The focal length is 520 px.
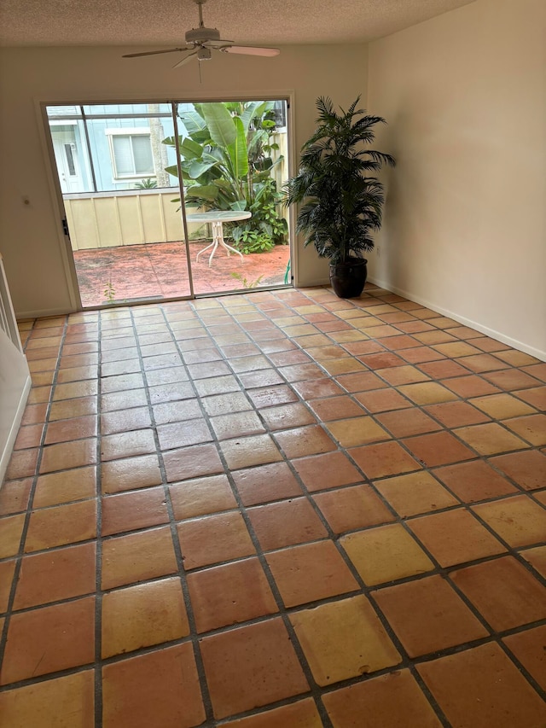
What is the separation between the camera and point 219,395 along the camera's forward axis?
11.5ft

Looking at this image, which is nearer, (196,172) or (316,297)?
(316,297)

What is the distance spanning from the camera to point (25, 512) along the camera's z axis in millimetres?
2414

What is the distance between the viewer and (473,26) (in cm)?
398

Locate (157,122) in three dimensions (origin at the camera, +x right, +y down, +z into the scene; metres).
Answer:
(-1.42, -2.97, 6.39)

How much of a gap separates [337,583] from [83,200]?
698 centimetres

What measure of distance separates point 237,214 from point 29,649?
21.8 feet

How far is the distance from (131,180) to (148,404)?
4826mm

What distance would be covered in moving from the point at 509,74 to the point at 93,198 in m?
5.64

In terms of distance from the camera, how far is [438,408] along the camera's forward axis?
3201 millimetres

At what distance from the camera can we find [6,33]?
162 inches

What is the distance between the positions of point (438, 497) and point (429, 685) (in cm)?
94

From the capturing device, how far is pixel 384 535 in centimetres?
217

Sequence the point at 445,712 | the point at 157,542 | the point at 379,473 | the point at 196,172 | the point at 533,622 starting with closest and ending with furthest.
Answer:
the point at 445,712
the point at 533,622
the point at 157,542
the point at 379,473
the point at 196,172

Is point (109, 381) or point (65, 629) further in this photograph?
point (109, 381)

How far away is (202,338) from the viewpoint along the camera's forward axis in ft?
15.1

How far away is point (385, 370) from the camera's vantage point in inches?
149

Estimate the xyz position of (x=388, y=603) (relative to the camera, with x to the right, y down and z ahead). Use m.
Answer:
(0.41, 0.85, 1.85)

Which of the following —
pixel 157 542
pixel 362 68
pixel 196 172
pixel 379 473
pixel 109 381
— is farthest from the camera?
pixel 196 172

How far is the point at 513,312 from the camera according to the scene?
407 cm

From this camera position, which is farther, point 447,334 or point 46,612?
point 447,334

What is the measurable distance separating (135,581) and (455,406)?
6.98 ft

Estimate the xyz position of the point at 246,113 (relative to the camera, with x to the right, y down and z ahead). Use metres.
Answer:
(-0.36, -3.37, 7.02)
